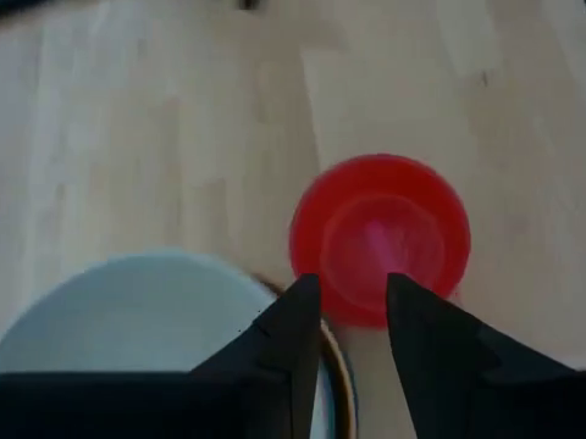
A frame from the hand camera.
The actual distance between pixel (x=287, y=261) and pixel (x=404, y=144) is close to 138 mm.
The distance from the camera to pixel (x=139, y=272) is 193 mm.
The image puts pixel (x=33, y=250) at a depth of 400 mm.
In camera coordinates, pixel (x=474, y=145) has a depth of 308 mm.
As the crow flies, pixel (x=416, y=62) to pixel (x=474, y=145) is 96 mm.
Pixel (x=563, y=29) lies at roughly 316 mm from the camera.
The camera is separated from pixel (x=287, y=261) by 324 mm.
